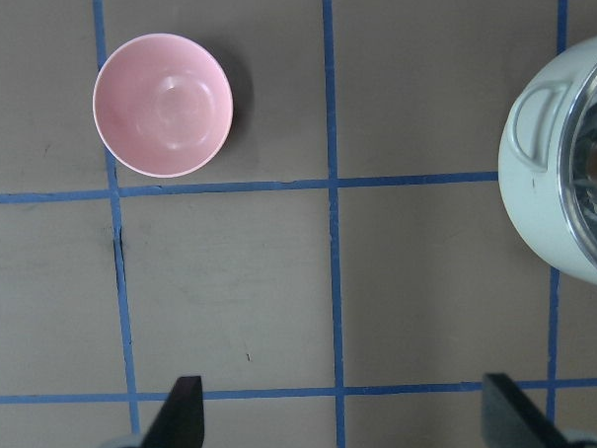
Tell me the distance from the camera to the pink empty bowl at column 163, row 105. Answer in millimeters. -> roughly 482 mm
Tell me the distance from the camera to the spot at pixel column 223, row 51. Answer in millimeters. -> roughly 480 mm
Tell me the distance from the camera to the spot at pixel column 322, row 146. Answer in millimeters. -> roughly 489 mm
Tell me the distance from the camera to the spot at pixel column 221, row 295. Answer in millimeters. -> roughly 516 mm
